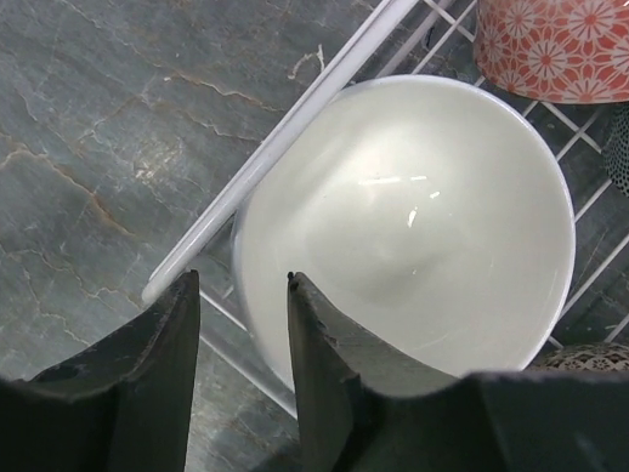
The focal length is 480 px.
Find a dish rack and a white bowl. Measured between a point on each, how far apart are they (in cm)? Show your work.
Dish rack: pixel (441, 20), depth ~ 26.0 cm
White bowl: pixel (420, 199), depth ~ 18.9 cm
Offset in the image plane ~ 11.1 cm
Depth offset = 26.0 - 18.9 = 7.1 cm
Distance = sqrt(offset in the image plane**2 + depth offset**2) = sqrt(11.1**2 + 7.1**2) = 13.2 cm
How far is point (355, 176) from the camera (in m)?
0.182
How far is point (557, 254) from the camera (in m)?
0.164
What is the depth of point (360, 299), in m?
0.196
